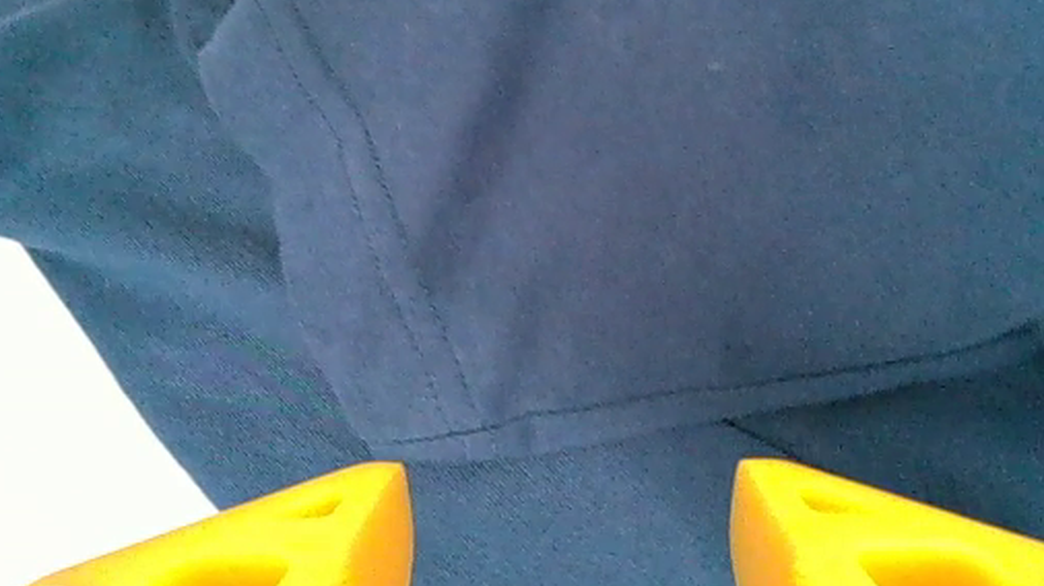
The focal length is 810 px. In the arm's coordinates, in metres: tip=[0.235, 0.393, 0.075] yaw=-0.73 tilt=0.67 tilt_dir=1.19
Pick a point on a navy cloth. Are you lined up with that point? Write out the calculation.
Navy cloth: pixel (737, 98)
Where the gripper would land if lowered vertically: (650, 439)
Error right in the picture: about 0.018 m
Error up in the picture: about 0.063 m
Picture right, in the arm's axes = (cos(yaw), sin(yaw)) = (cos(-0.73), sin(-0.73)) = (0.745, -0.667)
Picture up, in the arm's axes = (-sin(yaw), cos(yaw)) = (0.667, 0.745)
Move = error right * picture right + error up * picture up = 0.018 * (0.745, -0.667) + 0.063 * (0.667, 0.745) = (0.055, 0.035) m
Target = tip + move = (0.235, 0.393) + (0.055, 0.035) = (0.290, 0.428) m
Length of the move = sqrt(0.055^2 + 0.035^2) = 0.065 m
Lined up (within 0.02 m)? 0.065 >= 0.02, so no
